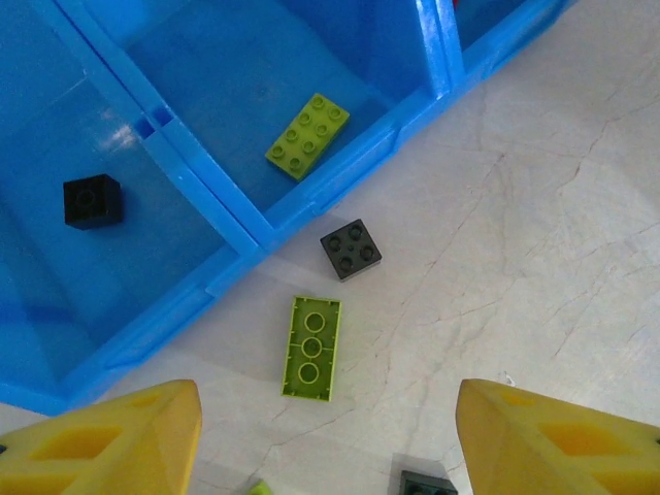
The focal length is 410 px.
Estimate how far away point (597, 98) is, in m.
0.30
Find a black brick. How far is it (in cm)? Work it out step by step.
Position in the image: (351, 250)
Edge pixels: (340, 228), (362, 270)
Apparent span = sqrt((362 - 340)**2 + (270 - 228)**2) = 47 px
Real span ~ 3.2 cm
Distance from the camera = focal length * real span / apparent span = 410 * 3.2 / 47 = 27.9 cm
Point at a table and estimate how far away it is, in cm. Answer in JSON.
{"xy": [536, 206], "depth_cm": 28.9}
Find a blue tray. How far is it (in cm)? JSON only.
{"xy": [259, 232], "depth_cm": 23.2}
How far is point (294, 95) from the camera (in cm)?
31.5
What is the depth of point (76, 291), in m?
0.29
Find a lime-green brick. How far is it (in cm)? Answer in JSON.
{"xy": [311, 348], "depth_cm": 26.0}
